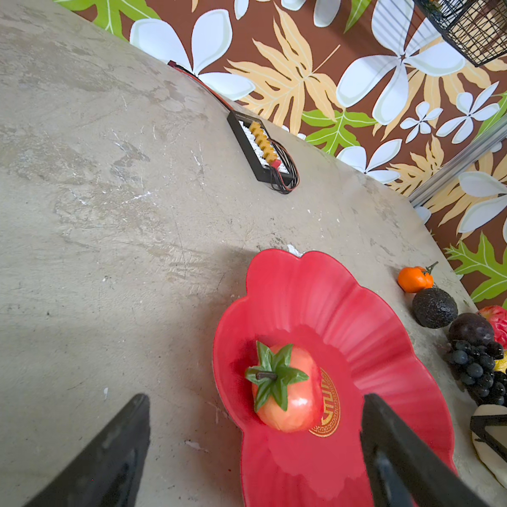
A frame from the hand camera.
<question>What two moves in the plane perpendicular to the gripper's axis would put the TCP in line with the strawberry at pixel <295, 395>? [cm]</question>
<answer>2.9 centimeters to the right, 8.5 centimeters down</answer>
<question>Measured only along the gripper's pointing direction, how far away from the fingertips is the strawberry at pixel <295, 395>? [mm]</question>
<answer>73 millimeters</answer>
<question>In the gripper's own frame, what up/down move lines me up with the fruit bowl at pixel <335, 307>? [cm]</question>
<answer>11.1 centimeters down</answer>
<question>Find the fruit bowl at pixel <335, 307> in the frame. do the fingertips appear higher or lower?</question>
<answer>lower</answer>
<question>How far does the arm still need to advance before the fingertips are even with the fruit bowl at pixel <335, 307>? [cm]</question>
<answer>19.9 centimeters</answer>
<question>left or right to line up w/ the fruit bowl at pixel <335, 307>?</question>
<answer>right</answer>
